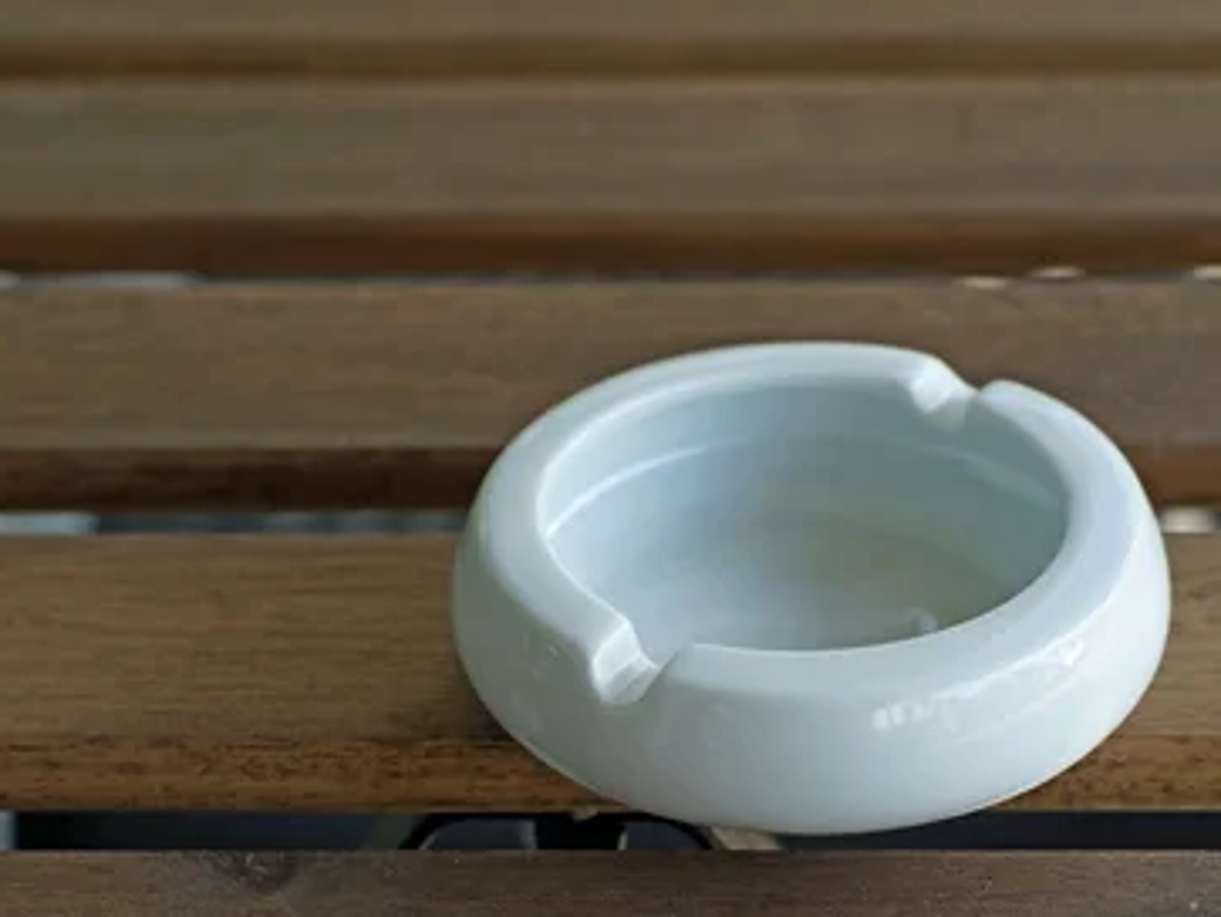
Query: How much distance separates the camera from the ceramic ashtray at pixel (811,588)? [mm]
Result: Around 573 mm.
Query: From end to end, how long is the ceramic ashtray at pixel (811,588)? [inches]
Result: Somewhere around 4.1 in.
